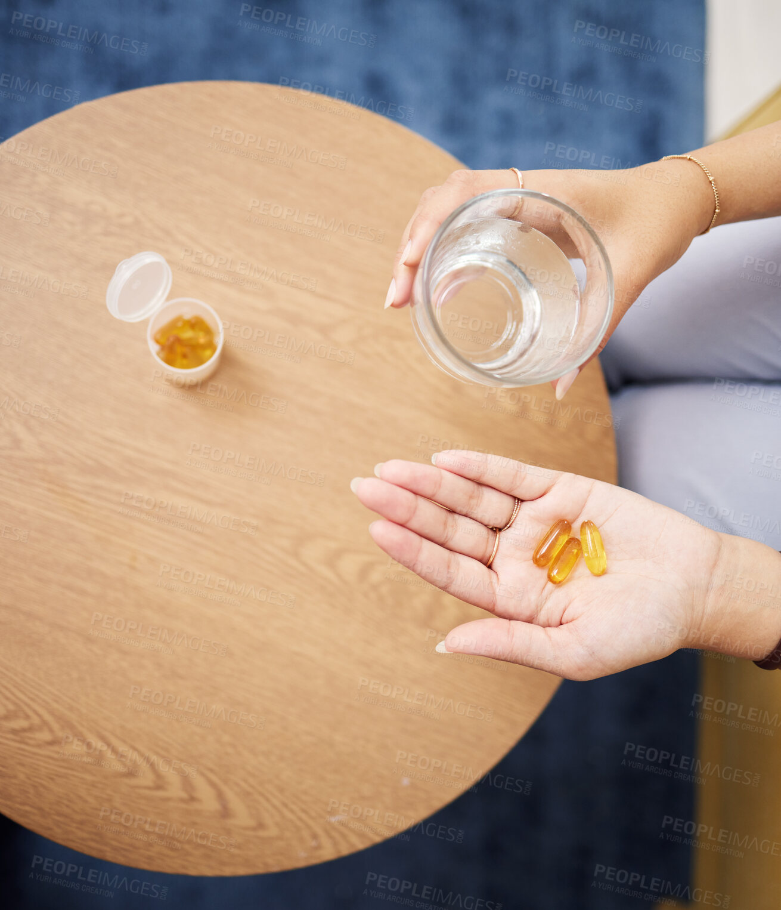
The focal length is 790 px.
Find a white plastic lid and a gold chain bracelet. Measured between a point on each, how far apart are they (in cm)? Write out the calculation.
White plastic lid: pixel (138, 287), depth ≈ 38.2 cm
Gold chain bracelet: pixel (709, 178), depth ≈ 38.6 cm
Offset in the image plane ≈ 28.3 cm
Depth offset = 38.6 − 38.2 = 0.4 cm
Distance = √(offset in the image plane² + depth offset²) = √(28.3² + 0.4²) = 28.3 cm
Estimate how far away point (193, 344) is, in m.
0.375
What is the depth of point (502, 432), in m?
0.396
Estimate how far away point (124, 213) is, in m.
0.390
